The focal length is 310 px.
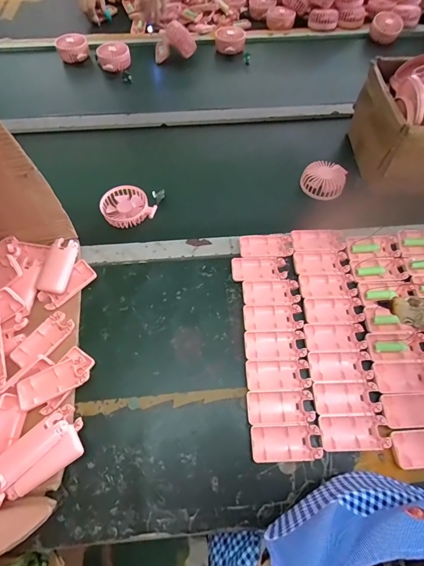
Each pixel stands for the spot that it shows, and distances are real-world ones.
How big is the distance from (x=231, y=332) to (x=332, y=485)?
0.777ft

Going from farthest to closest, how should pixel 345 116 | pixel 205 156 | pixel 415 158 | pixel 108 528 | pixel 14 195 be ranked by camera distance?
pixel 205 156
pixel 345 116
pixel 415 158
pixel 14 195
pixel 108 528

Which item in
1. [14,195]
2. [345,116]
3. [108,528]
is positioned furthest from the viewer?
[345,116]

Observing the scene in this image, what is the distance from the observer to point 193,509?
413 millimetres

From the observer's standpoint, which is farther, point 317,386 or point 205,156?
point 205,156

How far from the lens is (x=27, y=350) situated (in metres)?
0.483

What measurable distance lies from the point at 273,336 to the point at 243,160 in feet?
2.024

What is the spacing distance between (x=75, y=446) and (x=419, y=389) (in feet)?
1.596

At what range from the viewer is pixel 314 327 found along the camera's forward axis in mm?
505

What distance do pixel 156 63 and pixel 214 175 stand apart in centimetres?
35.4

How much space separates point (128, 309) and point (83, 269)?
10.4cm

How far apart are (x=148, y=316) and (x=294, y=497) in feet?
1.079

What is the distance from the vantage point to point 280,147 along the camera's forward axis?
2.802 feet

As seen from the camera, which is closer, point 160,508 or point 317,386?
point 160,508

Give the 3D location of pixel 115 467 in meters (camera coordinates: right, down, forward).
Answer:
(-0.131, 0.249, 0.431)

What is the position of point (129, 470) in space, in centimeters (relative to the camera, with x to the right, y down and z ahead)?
(-11.1, 25.3, 42.9)

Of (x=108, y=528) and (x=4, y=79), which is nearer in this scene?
(x=108, y=528)

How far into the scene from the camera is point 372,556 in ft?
0.762

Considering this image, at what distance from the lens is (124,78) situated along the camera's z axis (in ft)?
2.798

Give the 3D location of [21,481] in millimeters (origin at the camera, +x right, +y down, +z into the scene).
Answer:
(-231, 241, 386)

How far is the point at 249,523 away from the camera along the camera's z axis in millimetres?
406

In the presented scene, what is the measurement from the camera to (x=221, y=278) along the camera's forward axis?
0.553 m

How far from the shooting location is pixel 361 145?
0.677 metres
